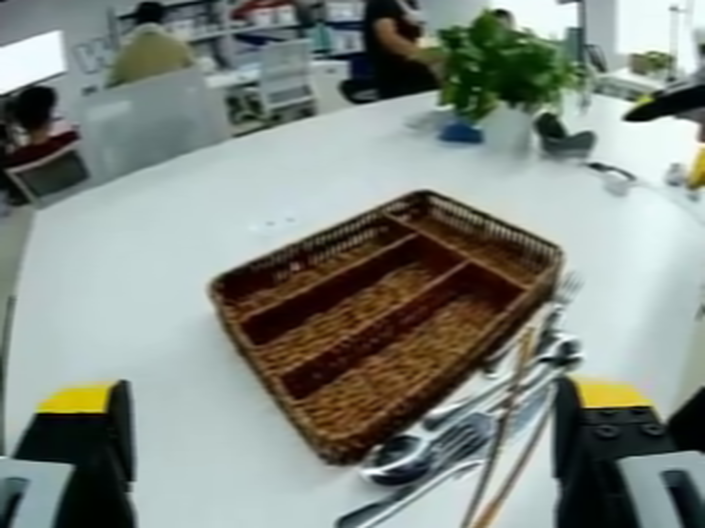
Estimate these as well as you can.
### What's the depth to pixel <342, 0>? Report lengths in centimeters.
Looks like 415.7 cm.

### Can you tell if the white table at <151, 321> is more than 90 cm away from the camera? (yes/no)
No.

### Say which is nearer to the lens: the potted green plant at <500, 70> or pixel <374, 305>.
That's pixel <374, 305>.

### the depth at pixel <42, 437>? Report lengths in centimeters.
6.3 cm or so.

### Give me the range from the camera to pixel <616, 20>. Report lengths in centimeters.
307.6 cm, roughly.

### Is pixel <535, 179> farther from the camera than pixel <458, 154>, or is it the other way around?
It's pixel <458, 154>.

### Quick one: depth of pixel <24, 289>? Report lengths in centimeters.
Depth: 45.4 cm.

